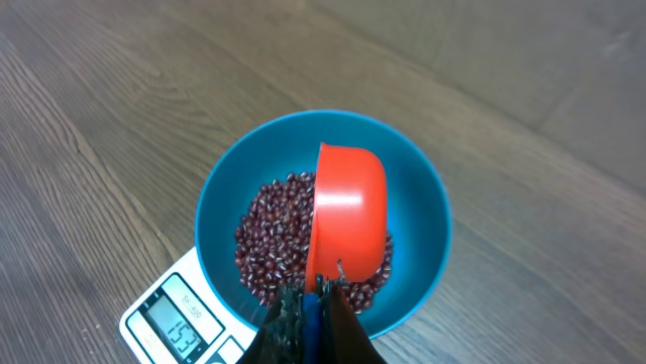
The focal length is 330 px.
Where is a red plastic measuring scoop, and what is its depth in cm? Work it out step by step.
Position in the image: (350, 195)
Endpoints: (344, 272), (357, 148)
Apparent size = sqrt((357 - 344)**2 + (272 - 148)**2) = 125 px
Real size ~ 5.2 cm
Depth = focal length * real size / apparent size = 330 * 5.2 / 125 = 13.7 cm
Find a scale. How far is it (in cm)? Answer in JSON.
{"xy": [178, 325], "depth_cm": 25.9}
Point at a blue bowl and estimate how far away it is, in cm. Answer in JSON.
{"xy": [275, 152], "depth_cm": 27.2}
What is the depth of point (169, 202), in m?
0.34
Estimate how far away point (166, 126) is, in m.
0.39
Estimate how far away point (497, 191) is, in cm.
33.8
